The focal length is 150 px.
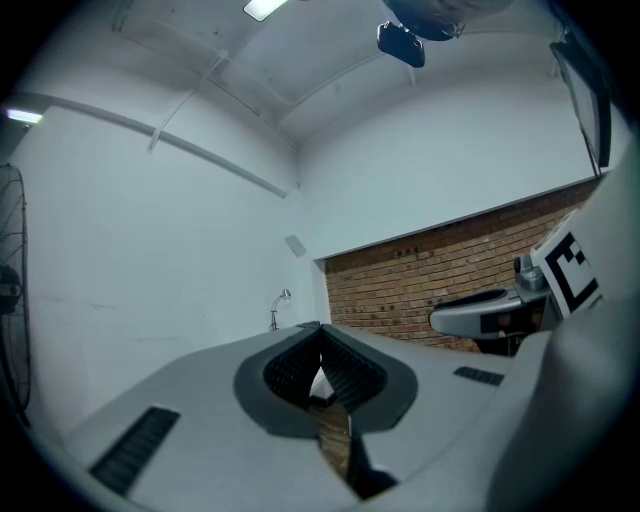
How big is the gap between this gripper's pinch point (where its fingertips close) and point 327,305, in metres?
1.351

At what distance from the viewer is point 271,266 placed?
3.877 ft

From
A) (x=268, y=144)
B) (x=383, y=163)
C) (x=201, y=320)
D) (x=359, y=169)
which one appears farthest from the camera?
(x=268, y=144)

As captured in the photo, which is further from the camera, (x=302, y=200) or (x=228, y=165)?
(x=302, y=200)

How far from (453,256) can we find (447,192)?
45.3 centimetres

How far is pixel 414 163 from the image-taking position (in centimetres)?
97.4

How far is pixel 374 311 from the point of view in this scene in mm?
1133

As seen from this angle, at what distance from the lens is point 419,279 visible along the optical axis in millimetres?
976

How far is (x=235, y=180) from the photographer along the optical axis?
1.053m

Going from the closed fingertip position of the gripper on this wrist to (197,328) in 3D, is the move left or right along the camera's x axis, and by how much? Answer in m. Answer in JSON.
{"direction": "left", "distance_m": 0.669}

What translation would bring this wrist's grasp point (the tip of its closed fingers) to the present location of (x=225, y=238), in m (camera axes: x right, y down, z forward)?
(-0.636, -0.162, 0.800)

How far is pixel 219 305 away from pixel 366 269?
3.628 ft

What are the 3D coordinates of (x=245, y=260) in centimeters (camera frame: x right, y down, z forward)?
(-52.5, 4.1, 100.4)

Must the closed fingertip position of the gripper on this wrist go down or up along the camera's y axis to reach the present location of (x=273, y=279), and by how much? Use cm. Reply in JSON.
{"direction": "down", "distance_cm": 14.5}

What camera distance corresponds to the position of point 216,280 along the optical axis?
0.802 meters

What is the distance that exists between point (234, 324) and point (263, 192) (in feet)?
3.651

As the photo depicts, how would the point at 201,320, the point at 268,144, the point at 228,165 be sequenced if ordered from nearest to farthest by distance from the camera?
1. the point at 201,320
2. the point at 228,165
3. the point at 268,144

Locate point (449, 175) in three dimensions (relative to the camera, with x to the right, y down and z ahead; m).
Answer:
(0.946, -0.579, 0.824)

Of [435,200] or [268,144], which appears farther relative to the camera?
[268,144]

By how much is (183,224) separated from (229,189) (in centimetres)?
45.5

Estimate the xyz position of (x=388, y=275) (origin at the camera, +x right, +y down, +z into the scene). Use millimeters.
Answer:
(539, 163, 1117)

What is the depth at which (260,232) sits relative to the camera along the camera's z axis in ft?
3.835

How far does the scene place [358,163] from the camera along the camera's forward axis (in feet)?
4.117

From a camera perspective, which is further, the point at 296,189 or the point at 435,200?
the point at 296,189

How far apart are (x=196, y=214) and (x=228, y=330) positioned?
2.433 feet

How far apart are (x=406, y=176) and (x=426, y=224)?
41.8cm

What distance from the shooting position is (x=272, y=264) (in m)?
1.196
